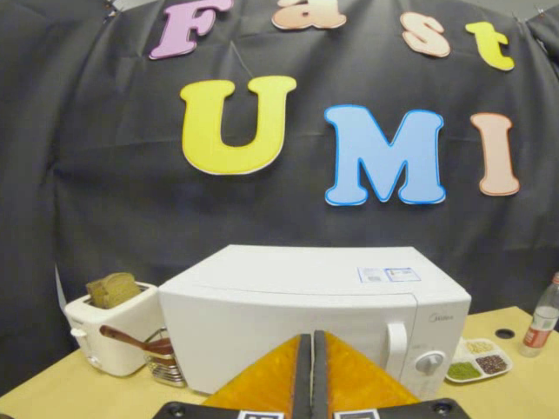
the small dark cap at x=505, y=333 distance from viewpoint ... 18.8 in
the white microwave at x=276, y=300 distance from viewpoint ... 13.3 in
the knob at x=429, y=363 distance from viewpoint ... 11.9 in
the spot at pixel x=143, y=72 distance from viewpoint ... 30.9 in
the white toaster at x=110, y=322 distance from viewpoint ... 16.5 in
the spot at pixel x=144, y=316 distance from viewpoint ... 20.9 in
